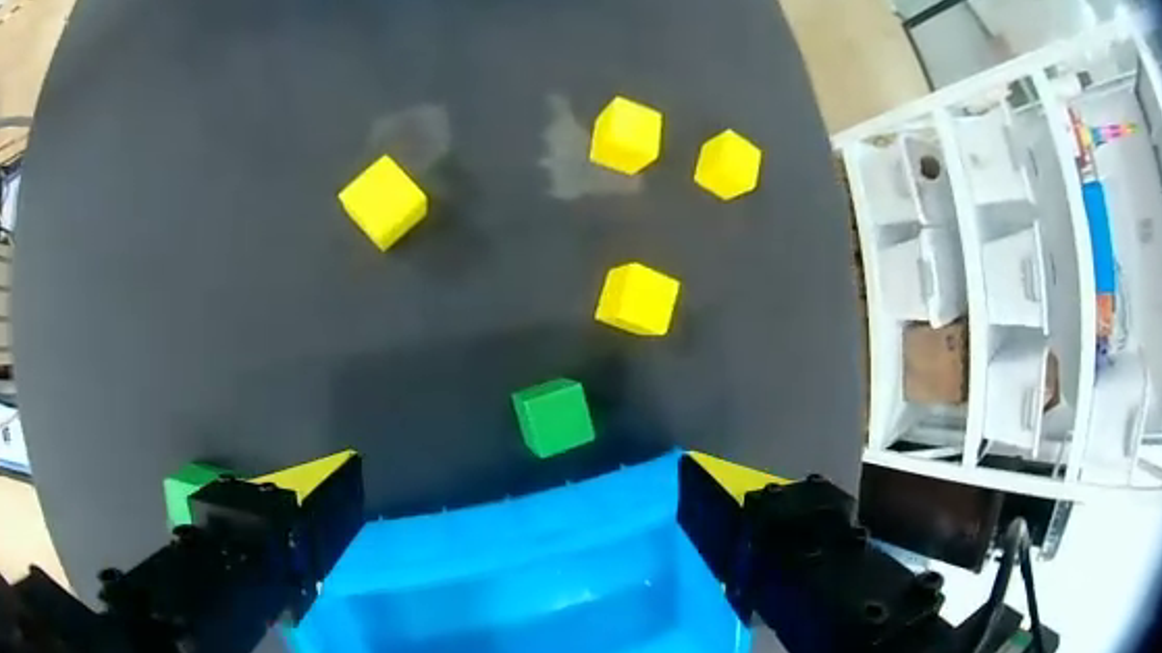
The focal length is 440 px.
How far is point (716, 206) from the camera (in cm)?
26.4
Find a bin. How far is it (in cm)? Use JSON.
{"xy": [524, 651], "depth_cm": 21.5}
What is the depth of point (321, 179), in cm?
20.7
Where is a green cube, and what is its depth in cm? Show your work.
Pixel: (551, 416)
Edge pixels: (520, 427), (588, 408)
Size in the image = √((588 - 520)² + (427 - 408)²) = 71 px
Real size ≈ 3.4 cm
Depth = focal length × real size / size in the image = 440 × 3.4 / 71 = 21.1 cm
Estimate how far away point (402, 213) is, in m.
0.187
